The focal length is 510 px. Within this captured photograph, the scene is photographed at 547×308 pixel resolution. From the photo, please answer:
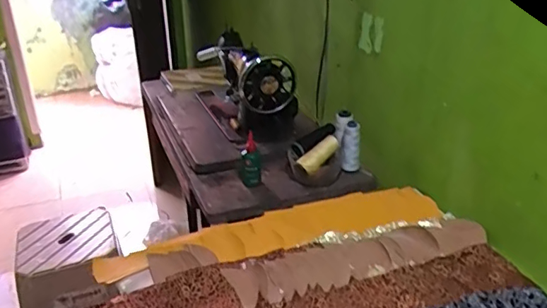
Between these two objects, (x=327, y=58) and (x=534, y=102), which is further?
(x=327, y=58)

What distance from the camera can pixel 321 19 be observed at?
148.2 centimetres

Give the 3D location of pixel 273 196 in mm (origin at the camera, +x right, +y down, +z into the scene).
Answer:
(-1, 93, 1121)

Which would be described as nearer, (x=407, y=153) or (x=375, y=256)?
(x=375, y=256)

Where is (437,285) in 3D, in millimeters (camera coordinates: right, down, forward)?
(261, 210, 817)

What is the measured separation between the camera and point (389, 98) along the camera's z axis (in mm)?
1153

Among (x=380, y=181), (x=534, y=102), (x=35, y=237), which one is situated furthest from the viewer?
(x=35, y=237)

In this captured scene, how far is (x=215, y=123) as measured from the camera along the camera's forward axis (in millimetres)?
1380

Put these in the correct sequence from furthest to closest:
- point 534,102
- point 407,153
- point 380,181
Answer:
point 380,181
point 407,153
point 534,102

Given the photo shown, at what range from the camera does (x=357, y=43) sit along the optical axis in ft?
4.096

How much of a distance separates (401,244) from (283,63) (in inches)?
21.34

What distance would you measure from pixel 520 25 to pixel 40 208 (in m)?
2.478

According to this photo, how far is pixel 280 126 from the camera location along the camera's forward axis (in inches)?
49.02

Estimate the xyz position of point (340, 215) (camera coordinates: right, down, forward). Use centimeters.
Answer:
(12.9, 11.9, 99.5)

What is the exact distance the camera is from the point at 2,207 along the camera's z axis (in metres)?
2.531

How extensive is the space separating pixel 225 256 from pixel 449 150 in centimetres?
46.3

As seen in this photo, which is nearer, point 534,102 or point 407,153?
point 534,102

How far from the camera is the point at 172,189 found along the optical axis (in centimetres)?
272.2

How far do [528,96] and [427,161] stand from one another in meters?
0.274

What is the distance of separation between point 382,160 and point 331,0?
418 millimetres

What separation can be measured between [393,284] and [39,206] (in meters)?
2.292

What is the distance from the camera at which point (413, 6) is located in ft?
3.317

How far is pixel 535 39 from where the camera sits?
764 mm
